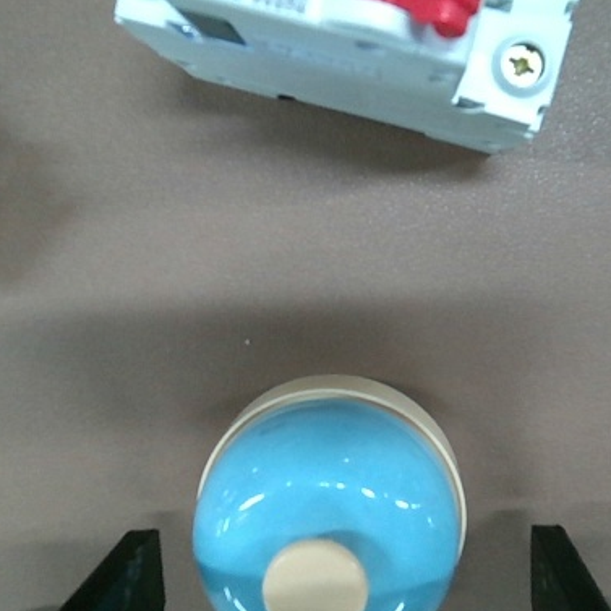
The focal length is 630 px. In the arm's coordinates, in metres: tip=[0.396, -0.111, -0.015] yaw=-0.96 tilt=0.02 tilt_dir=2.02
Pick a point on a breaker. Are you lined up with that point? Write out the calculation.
Breaker: pixel (428, 26)
Going straight down, the gripper lands at: (346, 540)
Error right in the picture ≈ 0.018 m
Error up in the picture ≈ 0.106 m
Picture right, in the arm's axes = (cos(yaw), sin(yaw)) = (cos(-0.96), sin(-0.96)) = (0.574, -0.819)
Picture up, in the arm's axes = (-sin(yaw), cos(yaw)) = (0.819, 0.574)
Move = error right × picture right + error up × picture up = 0.018 × (0.574, -0.819) + 0.106 × (0.819, 0.574) = (0.097, 0.046) m
Goal = tip + move = (0.396, -0.111) + (0.097, 0.046) = (0.493, -0.065) m
Length of the move = √(0.097² + 0.046²) = 0.107 m
Lined up (within 0.02 m)? 0.107 ≥ 0.02, so no
